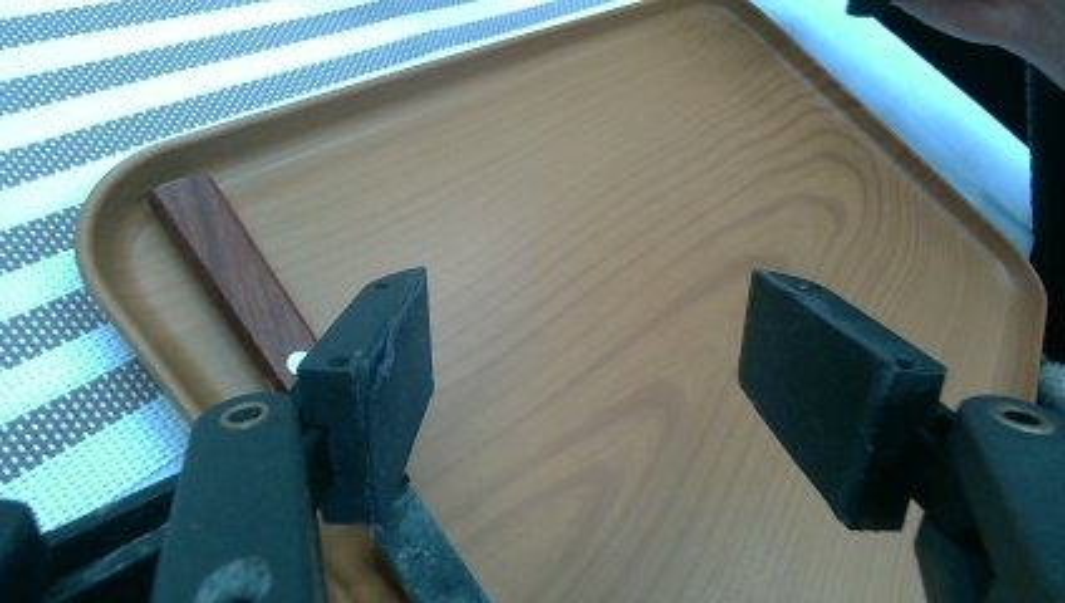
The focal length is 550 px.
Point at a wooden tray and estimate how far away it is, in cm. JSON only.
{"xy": [631, 157], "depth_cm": 23.4}
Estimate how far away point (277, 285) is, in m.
0.137
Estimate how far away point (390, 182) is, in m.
0.178
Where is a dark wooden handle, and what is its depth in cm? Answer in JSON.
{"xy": [189, 204], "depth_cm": 13.8}
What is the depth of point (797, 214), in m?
0.263
